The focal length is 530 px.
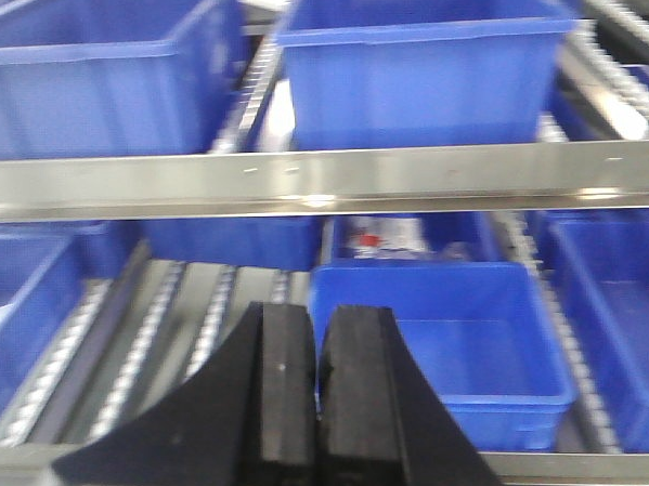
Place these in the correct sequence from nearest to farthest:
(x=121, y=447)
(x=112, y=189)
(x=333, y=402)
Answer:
(x=121, y=447)
(x=333, y=402)
(x=112, y=189)

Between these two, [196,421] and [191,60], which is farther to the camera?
[191,60]

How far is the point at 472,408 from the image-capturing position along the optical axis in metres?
0.85

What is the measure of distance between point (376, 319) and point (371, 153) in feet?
1.95

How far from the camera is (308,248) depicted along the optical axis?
126.3 centimetres

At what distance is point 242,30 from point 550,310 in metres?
0.84

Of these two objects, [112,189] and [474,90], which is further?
[112,189]

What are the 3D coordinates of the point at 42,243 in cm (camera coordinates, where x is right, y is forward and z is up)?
(-61.5, 115.9, 0.0)

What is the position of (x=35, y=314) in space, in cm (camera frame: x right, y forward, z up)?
(-56.3, 103.8, -13.9)

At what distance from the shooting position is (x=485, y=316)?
1135 mm

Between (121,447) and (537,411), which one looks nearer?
(121,447)

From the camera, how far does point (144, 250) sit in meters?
1.31

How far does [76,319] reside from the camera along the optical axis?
1.14 m

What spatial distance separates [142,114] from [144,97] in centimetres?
2.5

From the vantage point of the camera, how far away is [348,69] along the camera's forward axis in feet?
2.13

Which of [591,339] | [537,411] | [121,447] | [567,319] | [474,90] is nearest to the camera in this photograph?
[121,447]

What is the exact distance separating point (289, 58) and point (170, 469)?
0.63m

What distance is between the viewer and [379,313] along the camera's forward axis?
11.3 cm

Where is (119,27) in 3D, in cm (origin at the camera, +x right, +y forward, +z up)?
(-40.0, 102.8, 42.2)

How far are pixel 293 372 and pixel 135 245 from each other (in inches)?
50.35

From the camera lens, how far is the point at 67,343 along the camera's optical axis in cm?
108.6

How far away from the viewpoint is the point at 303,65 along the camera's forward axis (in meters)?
0.65

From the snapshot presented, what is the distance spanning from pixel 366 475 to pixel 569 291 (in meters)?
1.13
